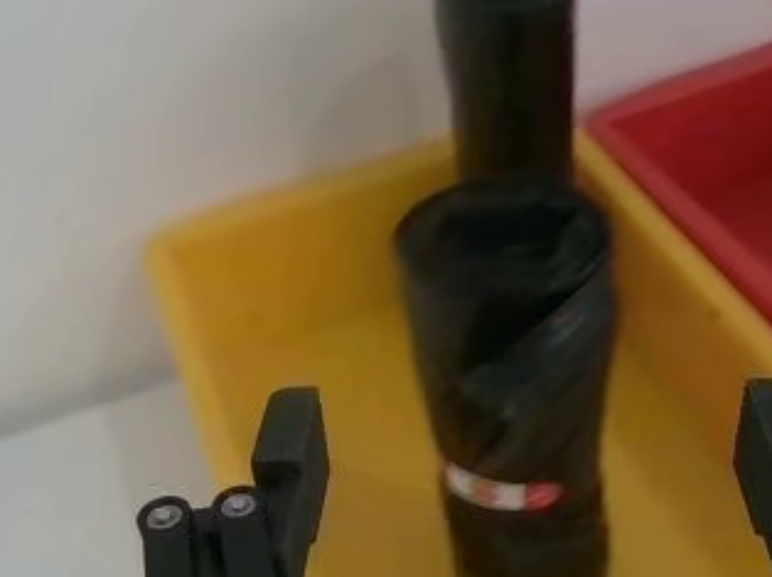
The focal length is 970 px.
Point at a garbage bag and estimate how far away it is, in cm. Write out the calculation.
Location: (512, 337)
Edges: (429, 408), (605, 391)
Apparent size = sqrt((605 - 429)**2 + (408 - 391)**2) = 177 px
Actual size ~ 4.1 cm
Distance from the camera = focal length * actual size / apparent size = 970 * 4.1 / 177 = 22.5 cm
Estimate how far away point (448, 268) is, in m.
0.206
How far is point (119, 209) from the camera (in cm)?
36.0
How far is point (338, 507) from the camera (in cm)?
36.7
